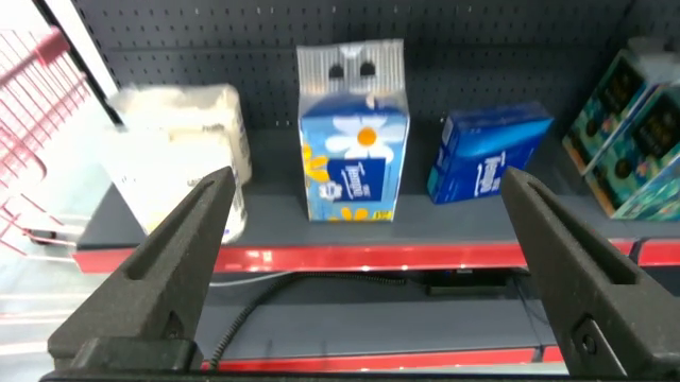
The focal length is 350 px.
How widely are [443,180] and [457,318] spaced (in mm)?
463

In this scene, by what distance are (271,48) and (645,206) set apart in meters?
0.658

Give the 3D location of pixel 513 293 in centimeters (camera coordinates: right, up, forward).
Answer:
(44.8, -25.8, 89.5)

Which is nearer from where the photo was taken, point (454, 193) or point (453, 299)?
point (454, 193)

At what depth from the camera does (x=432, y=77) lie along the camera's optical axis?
0.647 meters

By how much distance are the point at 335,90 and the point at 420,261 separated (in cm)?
28.9

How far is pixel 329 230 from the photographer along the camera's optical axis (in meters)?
0.551

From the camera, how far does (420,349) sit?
80.4cm

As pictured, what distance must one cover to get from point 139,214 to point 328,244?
10.90 inches

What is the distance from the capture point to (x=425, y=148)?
68.1 centimetres

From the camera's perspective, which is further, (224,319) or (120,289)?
(224,319)

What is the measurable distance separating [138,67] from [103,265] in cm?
34.6

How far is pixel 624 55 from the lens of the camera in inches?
21.58

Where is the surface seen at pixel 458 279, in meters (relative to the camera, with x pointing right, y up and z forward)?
(0.304, -0.221, 0.890)

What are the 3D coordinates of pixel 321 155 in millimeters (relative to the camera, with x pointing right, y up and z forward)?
(-23, 49, 456)

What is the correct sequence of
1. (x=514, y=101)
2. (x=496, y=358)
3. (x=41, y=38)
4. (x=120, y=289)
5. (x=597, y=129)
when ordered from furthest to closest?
1. (x=496, y=358)
2. (x=514, y=101)
3. (x=597, y=129)
4. (x=41, y=38)
5. (x=120, y=289)

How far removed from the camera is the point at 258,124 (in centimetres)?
70.7

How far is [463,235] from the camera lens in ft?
1.794

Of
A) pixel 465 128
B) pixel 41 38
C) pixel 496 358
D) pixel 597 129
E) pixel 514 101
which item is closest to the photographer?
pixel 465 128

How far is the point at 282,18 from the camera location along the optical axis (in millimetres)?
562

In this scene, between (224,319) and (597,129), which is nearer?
(597,129)

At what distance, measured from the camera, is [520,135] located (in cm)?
50.1

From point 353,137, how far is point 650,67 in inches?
18.19
